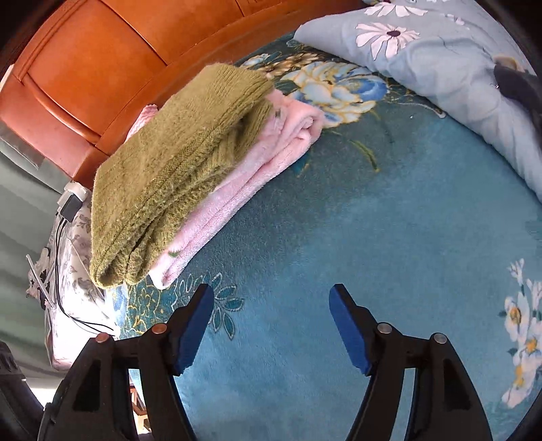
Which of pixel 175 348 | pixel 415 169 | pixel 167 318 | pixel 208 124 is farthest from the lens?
pixel 167 318

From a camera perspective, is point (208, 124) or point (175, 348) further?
point (208, 124)

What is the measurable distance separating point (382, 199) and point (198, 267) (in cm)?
22.4

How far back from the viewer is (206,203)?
211 mm

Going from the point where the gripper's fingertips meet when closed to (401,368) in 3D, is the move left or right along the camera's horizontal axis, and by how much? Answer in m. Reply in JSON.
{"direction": "right", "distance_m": 0.043}

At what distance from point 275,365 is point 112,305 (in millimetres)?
326

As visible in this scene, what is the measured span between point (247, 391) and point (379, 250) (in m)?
0.194

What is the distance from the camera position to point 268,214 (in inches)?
9.21

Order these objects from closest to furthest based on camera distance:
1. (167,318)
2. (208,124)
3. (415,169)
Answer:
(208,124) → (415,169) → (167,318)

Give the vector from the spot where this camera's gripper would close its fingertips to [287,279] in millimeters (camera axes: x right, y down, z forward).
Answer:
(16, 9, 70)

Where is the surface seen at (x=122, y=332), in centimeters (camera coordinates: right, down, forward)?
(-25.5, 17.3, 26.1)

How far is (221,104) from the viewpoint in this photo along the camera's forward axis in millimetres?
168

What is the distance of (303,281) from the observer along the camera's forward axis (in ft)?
0.633

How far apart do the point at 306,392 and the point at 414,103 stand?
38.4cm

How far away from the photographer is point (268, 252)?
21.7cm

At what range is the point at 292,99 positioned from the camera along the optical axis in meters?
0.209

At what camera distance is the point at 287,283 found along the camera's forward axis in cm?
19.8

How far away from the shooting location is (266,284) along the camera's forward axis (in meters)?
0.205

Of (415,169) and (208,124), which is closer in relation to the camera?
(208,124)

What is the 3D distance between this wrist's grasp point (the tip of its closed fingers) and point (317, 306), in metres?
0.073

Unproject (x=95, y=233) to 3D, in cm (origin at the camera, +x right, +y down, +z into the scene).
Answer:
(-21.8, 0.1, 19.0)

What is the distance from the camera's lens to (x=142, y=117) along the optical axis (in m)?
0.401

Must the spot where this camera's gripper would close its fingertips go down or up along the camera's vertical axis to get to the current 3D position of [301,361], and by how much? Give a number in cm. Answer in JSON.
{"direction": "down", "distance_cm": 8.2}

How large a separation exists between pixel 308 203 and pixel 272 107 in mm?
107

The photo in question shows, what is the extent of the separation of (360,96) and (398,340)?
32.1 cm

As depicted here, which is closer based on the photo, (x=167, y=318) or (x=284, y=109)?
(x=284, y=109)

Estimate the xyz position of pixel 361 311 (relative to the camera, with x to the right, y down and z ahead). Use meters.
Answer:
(0.041, 0.036, 0.083)
